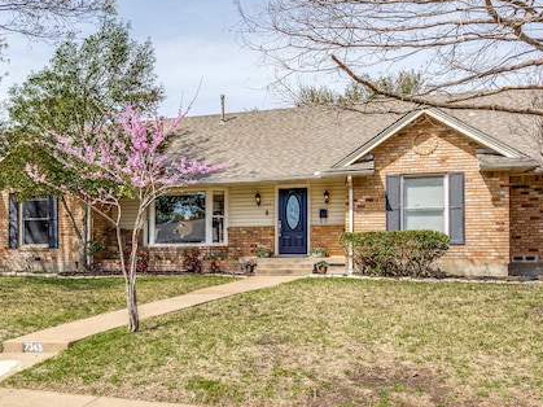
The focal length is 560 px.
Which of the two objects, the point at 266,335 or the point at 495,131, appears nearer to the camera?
the point at 266,335

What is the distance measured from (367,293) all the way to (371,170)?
4044 mm

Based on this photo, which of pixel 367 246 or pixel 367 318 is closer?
pixel 367 318

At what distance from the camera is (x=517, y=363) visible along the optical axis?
599 centimetres

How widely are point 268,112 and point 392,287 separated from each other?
996 centimetres

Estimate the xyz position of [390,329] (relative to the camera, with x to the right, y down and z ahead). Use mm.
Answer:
(1570, 1659, 7458)

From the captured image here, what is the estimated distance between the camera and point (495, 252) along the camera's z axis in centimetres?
1270

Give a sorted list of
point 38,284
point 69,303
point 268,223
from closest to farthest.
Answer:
point 69,303
point 38,284
point 268,223

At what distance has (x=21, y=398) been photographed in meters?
5.44

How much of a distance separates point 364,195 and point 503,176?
3193 millimetres

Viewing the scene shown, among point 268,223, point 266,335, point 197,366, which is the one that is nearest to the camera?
point 197,366

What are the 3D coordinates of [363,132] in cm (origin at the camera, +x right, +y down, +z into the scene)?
(276, -212, 1668)

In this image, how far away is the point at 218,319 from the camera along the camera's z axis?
323 inches

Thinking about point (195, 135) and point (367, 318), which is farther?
point (195, 135)

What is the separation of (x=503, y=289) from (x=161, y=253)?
31.3 ft

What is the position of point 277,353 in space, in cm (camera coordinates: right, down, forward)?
(7, 170, 646)

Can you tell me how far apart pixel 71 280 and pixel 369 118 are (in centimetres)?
988

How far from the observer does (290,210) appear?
1557 cm

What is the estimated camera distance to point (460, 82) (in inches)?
242

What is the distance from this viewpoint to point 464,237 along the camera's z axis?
12912mm

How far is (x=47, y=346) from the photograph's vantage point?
7.04 metres

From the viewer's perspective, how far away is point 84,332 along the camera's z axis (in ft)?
25.3

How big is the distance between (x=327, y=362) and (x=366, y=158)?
8.09 m
